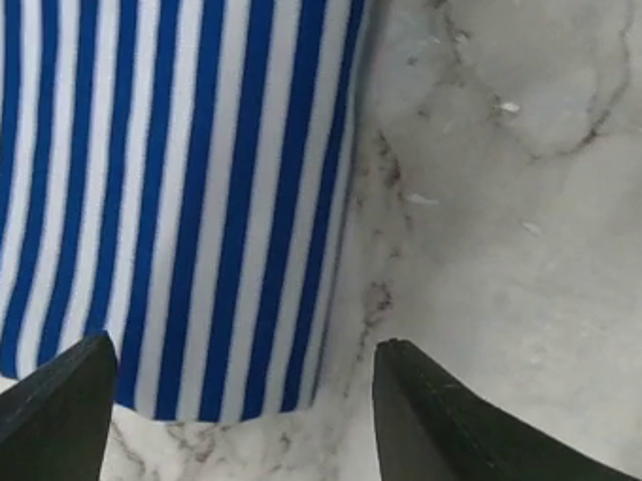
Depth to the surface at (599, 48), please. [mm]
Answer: That's 164 mm.
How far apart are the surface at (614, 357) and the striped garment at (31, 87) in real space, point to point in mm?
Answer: Close to 153 mm.
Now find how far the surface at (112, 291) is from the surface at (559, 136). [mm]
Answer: It's about 113 mm.
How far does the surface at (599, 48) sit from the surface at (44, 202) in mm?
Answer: Approximately 134 mm.
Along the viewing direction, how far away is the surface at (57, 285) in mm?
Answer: Roughly 184 mm from the viewpoint.
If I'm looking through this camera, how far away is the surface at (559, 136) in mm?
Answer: Estimated at 169 mm.
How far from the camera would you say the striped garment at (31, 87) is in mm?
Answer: The depth is 175 mm.
